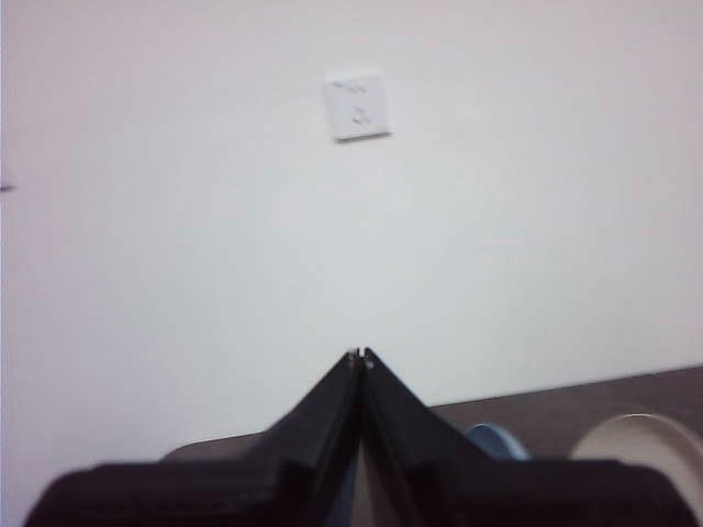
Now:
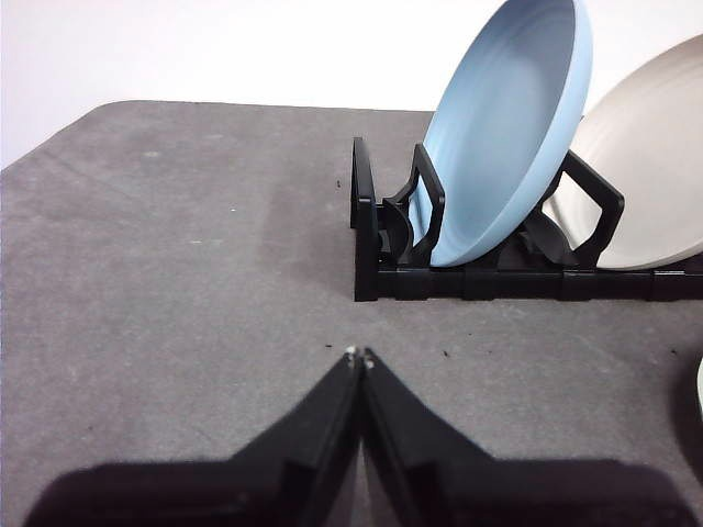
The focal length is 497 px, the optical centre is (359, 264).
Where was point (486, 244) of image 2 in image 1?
out of view
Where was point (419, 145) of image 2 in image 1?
out of view
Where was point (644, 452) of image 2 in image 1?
out of view
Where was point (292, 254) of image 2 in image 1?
out of view
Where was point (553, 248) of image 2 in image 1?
out of view
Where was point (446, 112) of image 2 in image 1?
hidden
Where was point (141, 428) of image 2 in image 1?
out of view
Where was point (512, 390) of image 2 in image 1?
out of view
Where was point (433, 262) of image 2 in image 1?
out of view
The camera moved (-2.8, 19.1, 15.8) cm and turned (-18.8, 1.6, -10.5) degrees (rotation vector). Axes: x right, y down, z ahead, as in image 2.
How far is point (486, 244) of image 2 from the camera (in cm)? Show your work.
In image 1: out of view, so can't triangulate
Estimated depth ≈ 29.7 cm
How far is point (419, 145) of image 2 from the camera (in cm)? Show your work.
In image 1: out of view, so can't triangulate
Estimated depth ≈ 40.2 cm
